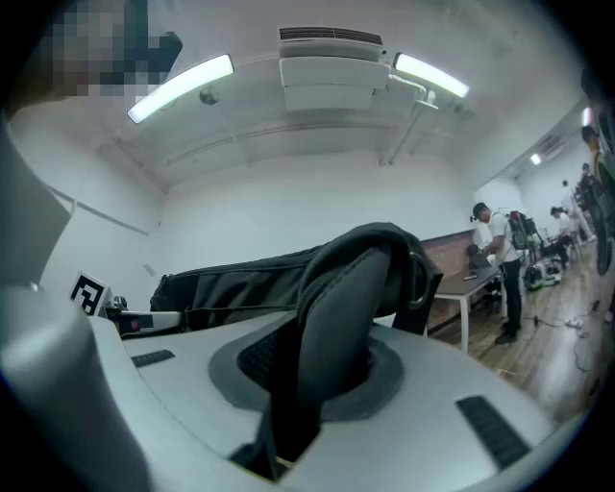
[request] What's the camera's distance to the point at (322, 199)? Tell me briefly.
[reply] Maybe 177 cm.
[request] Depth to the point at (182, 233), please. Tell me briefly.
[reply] About 169 cm from the camera.
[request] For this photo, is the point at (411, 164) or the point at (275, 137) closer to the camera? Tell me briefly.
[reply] Closer: the point at (275, 137)
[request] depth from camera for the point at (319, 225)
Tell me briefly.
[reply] Around 170 cm.
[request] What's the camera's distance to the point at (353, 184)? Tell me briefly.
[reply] Roughly 181 cm from the viewpoint.
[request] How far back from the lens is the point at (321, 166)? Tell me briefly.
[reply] Depth: 186 cm.
